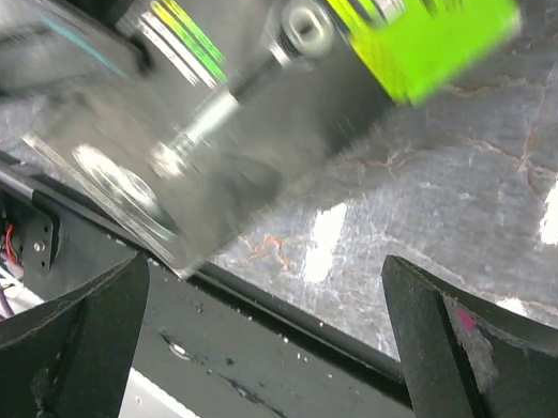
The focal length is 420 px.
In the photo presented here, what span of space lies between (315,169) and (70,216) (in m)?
0.319

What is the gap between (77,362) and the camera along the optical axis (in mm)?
94

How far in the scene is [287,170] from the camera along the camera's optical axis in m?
0.182

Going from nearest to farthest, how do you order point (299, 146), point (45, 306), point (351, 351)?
point (45, 306) < point (299, 146) < point (351, 351)

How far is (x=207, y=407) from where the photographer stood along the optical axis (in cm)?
35.5

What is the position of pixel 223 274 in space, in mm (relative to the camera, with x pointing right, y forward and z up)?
(-44, 328, -51)

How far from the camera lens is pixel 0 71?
164mm

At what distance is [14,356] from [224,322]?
10.59 inches

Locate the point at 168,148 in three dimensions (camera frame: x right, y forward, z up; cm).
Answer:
(-4.8, 18.2, 2.7)

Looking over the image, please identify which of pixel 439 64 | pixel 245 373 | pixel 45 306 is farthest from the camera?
pixel 245 373

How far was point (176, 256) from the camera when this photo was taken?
0.683 feet

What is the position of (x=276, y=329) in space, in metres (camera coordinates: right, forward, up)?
(-0.002, 0.311, -0.090)

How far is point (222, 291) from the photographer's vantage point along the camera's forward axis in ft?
1.090

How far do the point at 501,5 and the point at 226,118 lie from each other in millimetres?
108

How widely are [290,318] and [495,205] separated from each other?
0.513 ft

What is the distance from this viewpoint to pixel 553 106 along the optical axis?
0.678ft

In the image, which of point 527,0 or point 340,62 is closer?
point 340,62

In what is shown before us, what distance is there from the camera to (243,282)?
32.0cm

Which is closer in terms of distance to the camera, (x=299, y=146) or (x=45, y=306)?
(x=45, y=306)

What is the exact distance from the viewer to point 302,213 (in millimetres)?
284

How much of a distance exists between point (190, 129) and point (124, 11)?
52mm

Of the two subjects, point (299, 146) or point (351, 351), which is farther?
point (351, 351)

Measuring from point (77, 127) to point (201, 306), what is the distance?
0.200 metres
